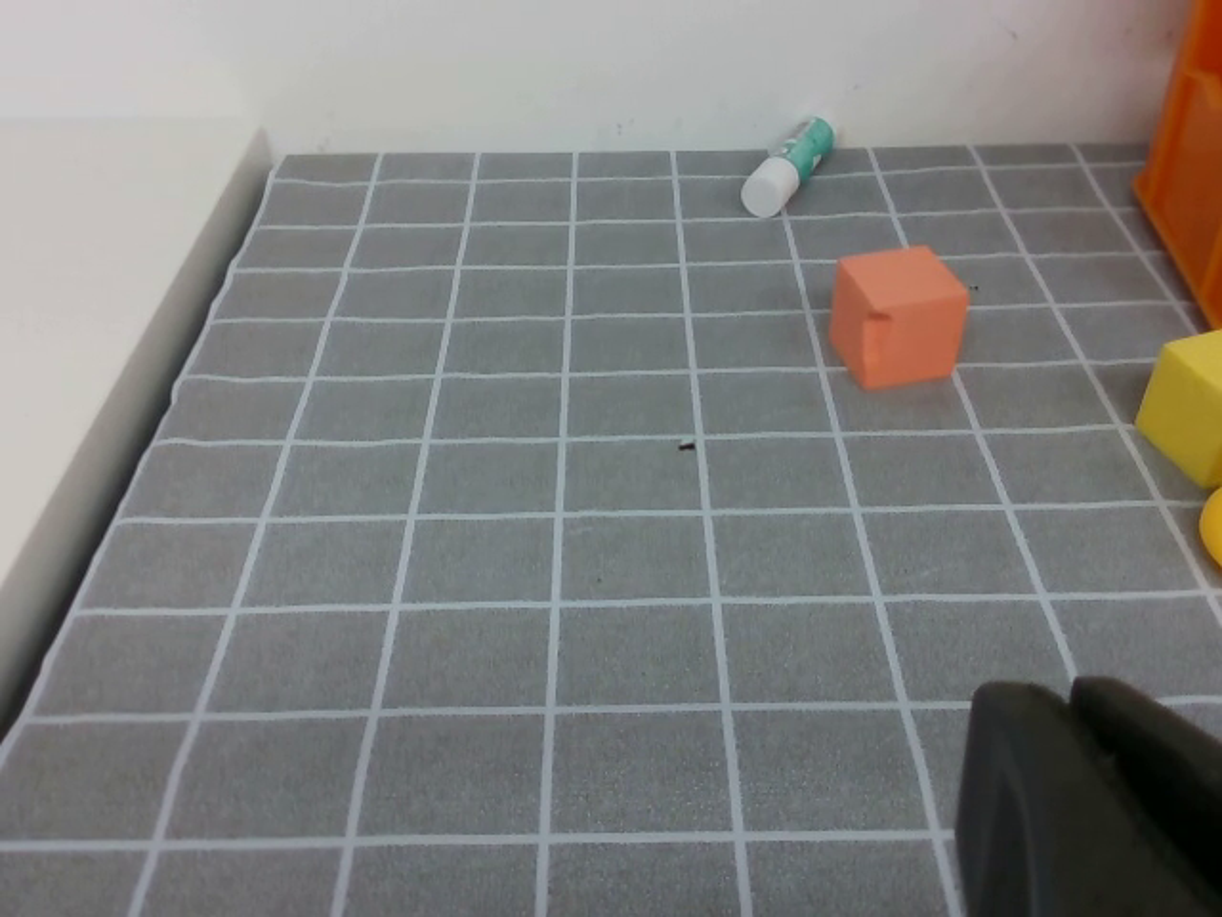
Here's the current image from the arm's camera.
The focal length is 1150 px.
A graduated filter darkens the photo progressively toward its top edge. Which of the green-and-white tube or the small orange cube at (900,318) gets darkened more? the green-and-white tube
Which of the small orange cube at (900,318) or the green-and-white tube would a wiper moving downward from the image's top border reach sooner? the green-and-white tube
